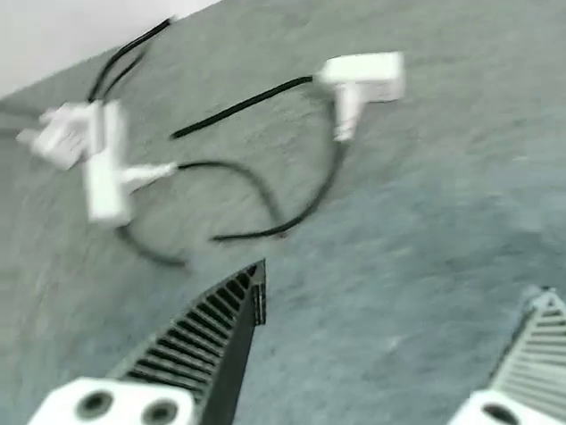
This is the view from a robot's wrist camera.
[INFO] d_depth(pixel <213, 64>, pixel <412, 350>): 12.9 centimeters.
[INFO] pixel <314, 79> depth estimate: 30.9 centimeters.
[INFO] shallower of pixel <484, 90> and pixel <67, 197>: Pixel <484, 90>.
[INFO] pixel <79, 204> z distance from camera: 33.3 centimeters.
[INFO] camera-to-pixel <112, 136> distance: 31.5 centimeters.
